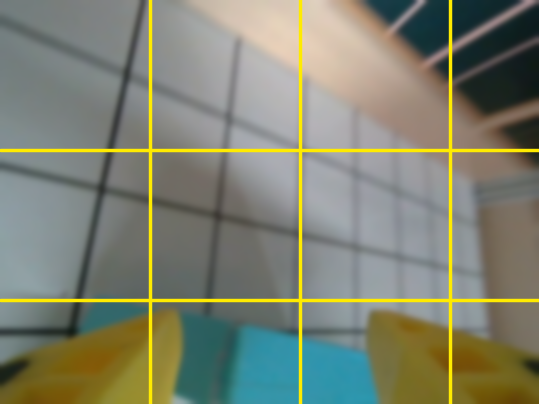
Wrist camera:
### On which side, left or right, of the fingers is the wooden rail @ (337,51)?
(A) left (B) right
B

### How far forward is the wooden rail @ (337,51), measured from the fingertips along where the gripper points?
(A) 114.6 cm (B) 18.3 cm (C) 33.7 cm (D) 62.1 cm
C

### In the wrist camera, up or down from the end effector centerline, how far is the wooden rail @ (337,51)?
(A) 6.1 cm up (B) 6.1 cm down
A

